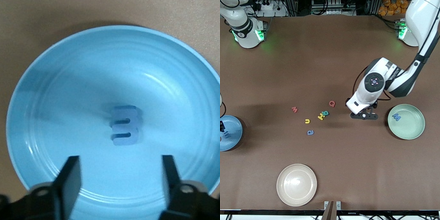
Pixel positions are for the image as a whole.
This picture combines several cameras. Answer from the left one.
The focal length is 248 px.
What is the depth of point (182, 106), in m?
0.227
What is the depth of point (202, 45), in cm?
21.9
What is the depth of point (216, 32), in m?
0.217
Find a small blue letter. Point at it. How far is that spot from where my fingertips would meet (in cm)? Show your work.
Where the fingertips would meet: at (121, 166), depth ~ 16.4 cm
Small blue letter: at (125, 126), depth ~ 22.4 cm
Ahead = object depth - fingertip depth = 22.4 - 16.4 = 6.0 cm
Right of the fingertips ~ 0.0 cm
Down from the fingertips ~ -1.4 cm
Straight-line distance = sqrt(ahead**2 + right**2 + down**2) = sqrt(6.0**2 + 0.0**2 + (-1.4)**2) = 6.2 cm
